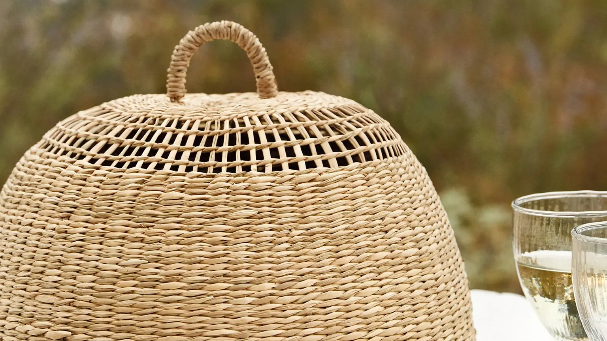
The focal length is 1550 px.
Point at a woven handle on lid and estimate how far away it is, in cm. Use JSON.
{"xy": [220, 33], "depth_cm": 130.9}
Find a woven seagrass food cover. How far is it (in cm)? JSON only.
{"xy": [230, 260], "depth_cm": 118.1}
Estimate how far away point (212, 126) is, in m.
1.25
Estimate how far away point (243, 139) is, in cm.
125.0
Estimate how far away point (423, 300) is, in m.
1.24
